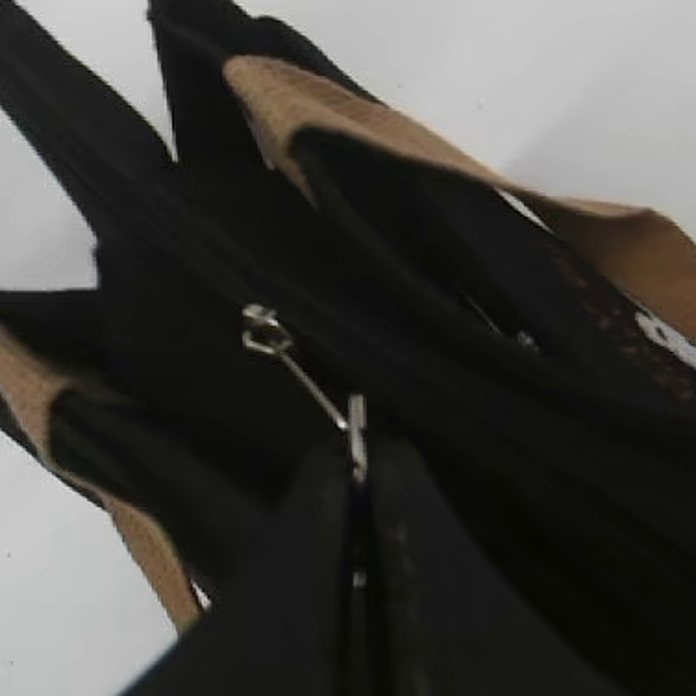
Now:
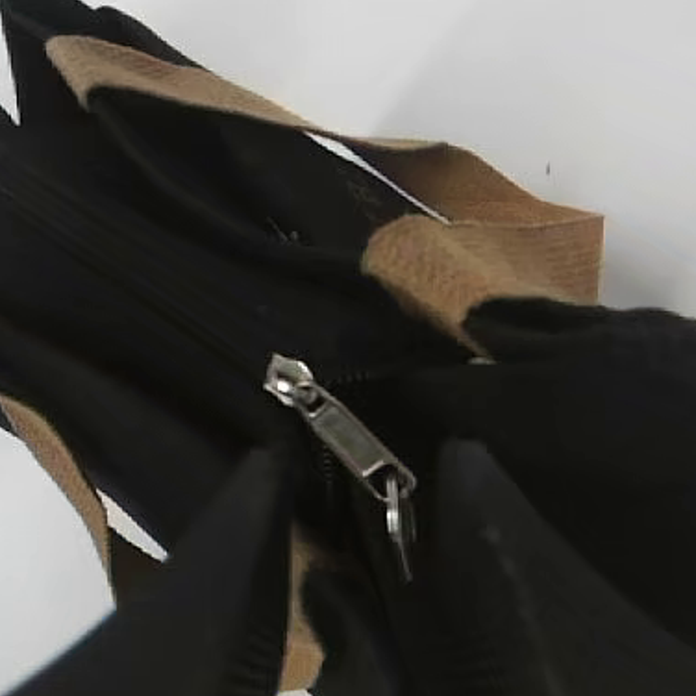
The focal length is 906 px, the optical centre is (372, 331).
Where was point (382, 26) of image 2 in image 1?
[520, 42]
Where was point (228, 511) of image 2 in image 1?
on the gripper
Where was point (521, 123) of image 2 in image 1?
[684, 176]
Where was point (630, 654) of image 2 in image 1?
on the gripper
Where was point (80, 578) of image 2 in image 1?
[110, 641]
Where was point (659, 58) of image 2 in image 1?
out of view
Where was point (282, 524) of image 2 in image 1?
on the gripper
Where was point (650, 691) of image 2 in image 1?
on the gripper
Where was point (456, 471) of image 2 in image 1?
on the gripper
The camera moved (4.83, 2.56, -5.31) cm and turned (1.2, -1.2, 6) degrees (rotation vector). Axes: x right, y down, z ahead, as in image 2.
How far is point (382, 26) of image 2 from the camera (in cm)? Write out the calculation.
Same point in image 1: (520, 42)
Lens distortion: small
Corrected for the turn = (520, 42) rotated by (-1.2, 1.2, -6) degrees = (508, 47)
Disparity in x = 508 - 382 = 126 px
Pixels from centre = 508 - 372 = 136 px
Depth = (focal length * move right - pixels from centre * move ahead) / disparity = (906 * 4.83 - 136 * (-5.31)) / 126 = (4375.98 - (-722.16)) / 126 = 5098.14 / 126 = 40.5 cm
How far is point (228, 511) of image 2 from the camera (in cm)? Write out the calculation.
Same point in image 1: it moves with the camera, so can't triangulate
Depth: about 9.8 cm
